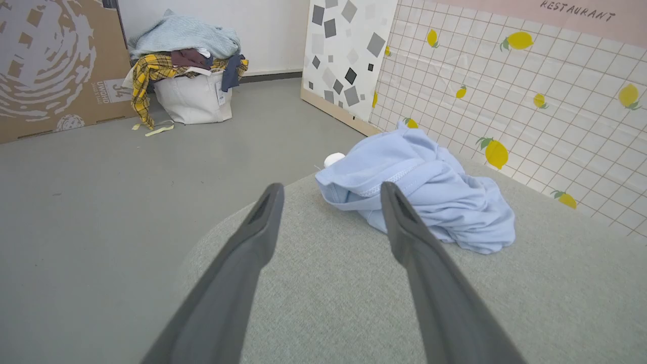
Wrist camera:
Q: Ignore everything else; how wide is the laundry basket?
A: 21.9 centimetres.
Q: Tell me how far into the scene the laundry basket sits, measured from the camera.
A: 112.9 centimetres.
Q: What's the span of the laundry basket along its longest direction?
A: 32.5 centimetres.
